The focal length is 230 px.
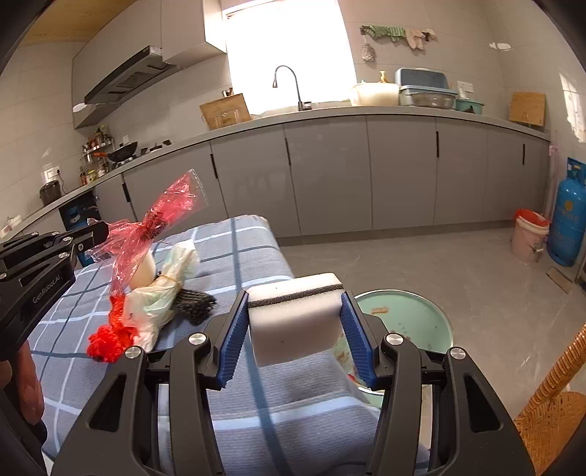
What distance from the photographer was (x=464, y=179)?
1.031m

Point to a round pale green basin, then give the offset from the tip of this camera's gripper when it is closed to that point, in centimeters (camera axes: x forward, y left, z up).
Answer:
(421, 322), offset (24.4, -24.9, -12.5)

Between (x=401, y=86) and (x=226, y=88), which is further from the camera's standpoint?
(x=226, y=88)

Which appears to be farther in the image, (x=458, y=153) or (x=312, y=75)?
(x=312, y=75)

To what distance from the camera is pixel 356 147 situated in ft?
3.482

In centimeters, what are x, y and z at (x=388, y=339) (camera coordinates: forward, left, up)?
(7.4, -3.6, -3.7)

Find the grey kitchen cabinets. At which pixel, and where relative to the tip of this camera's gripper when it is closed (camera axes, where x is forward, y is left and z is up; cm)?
(329, 175), offset (102.6, -19.0, 37.9)

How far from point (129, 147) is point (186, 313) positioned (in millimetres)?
1942

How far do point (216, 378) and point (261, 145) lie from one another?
3.920ft

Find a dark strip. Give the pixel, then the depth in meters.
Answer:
(295,296), 0.117 meters

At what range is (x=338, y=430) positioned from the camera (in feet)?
0.430

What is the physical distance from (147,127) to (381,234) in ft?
7.209

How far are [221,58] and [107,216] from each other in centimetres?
163.8

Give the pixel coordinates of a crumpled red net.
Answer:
(109, 336)

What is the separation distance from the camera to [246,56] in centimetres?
129.2

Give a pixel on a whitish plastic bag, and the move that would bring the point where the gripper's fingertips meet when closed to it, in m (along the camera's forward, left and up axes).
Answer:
(160, 300), offset (0.123, 0.175, -0.041)

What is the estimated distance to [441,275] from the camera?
92.7 cm

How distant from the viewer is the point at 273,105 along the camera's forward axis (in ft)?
4.846

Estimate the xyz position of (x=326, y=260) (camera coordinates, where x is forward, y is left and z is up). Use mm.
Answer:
(1223, -178, -108)

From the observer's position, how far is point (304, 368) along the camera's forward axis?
0.192 meters

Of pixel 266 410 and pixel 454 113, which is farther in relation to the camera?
pixel 454 113

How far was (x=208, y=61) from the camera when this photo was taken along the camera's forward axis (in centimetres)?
131.5
